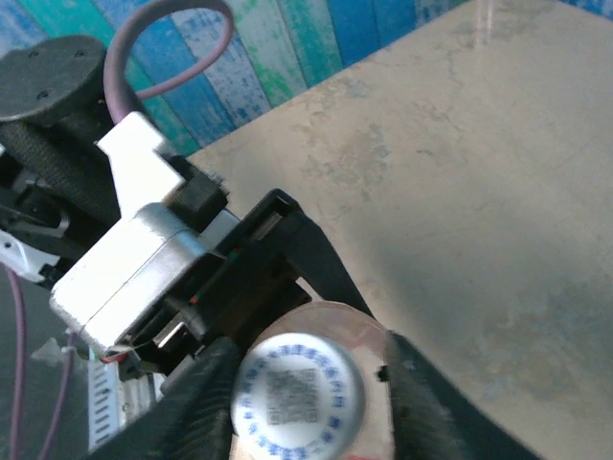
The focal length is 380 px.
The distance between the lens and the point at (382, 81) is 0.613m.
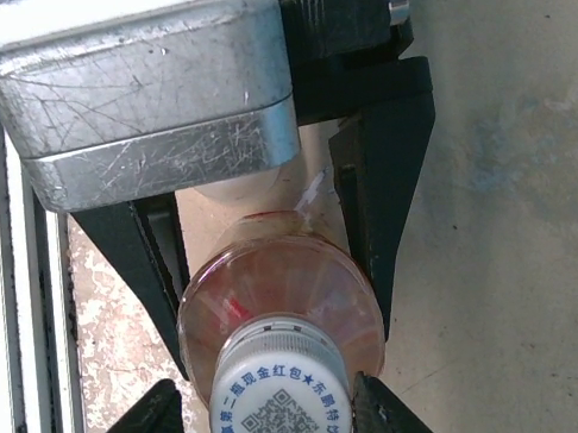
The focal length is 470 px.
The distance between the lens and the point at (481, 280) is 0.281m.
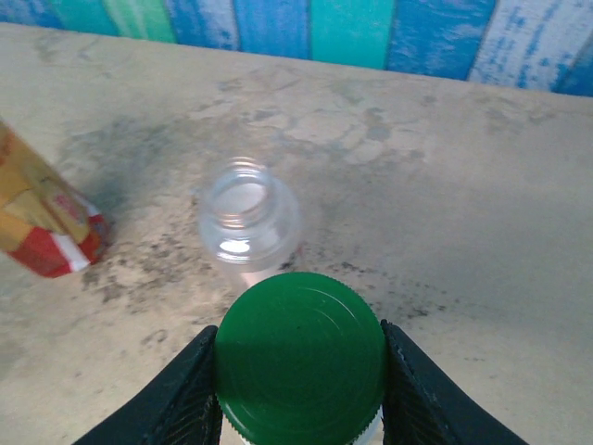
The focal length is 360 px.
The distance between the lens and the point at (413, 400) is 0.068m.
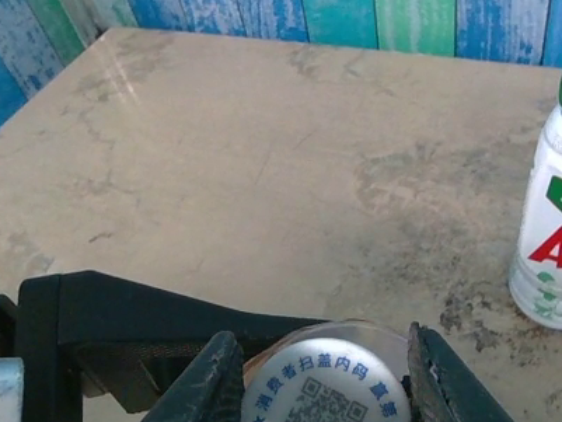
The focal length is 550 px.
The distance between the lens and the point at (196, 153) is 0.586m.
